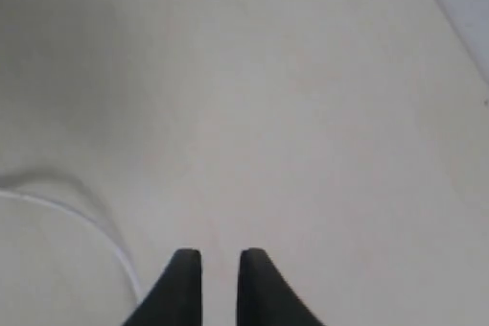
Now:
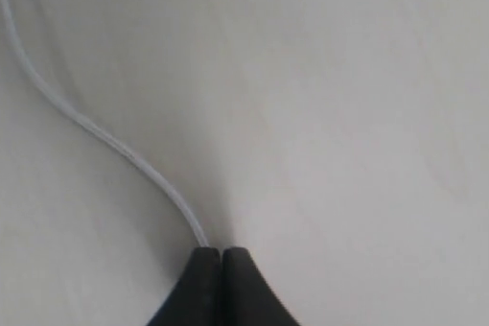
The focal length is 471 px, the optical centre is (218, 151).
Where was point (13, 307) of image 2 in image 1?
out of view
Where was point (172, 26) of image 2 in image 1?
out of view
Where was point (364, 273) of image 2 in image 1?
out of view
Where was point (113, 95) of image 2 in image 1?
out of view
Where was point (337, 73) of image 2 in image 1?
[112, 195]
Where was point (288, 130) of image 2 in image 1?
[70, 249]
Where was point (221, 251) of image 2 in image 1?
on the gripper
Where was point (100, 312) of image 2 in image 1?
out of view
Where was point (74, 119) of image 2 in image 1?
out of view
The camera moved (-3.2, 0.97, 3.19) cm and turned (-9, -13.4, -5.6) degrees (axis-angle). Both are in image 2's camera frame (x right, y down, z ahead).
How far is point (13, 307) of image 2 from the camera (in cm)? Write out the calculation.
Match in image 1: out of view, so can't triangulate
Estimated depth ≈ 12.3 cm
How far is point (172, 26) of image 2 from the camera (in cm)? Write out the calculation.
Match in image 1: out of view, so can't triangulate
Estimated depth ≈ 13.3 cm
